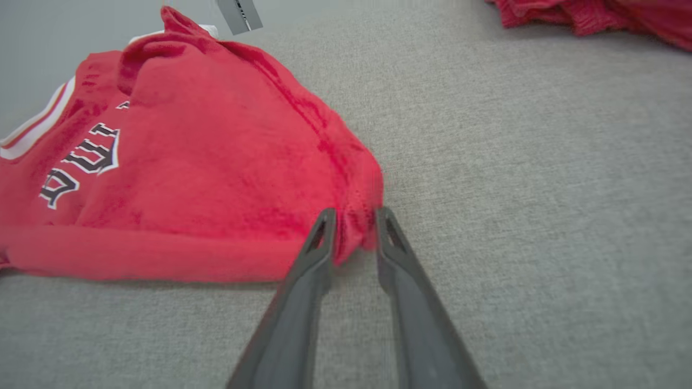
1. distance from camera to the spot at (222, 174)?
That's 0.139 m.
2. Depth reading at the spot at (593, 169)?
Its depth is about 0.121 m.
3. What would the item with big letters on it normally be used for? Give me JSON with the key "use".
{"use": "wearing as clothing"}
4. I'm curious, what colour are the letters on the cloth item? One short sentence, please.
The letters are white with dark outlines.
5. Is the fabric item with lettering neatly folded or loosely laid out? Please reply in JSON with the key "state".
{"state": "loosely laid out"}
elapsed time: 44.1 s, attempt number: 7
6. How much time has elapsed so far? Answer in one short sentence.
The elapsed time is 44.1 seconds.
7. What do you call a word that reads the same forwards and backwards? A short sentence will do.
It is called a palindrome.
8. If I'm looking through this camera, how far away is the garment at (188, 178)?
Around 0.142 m.
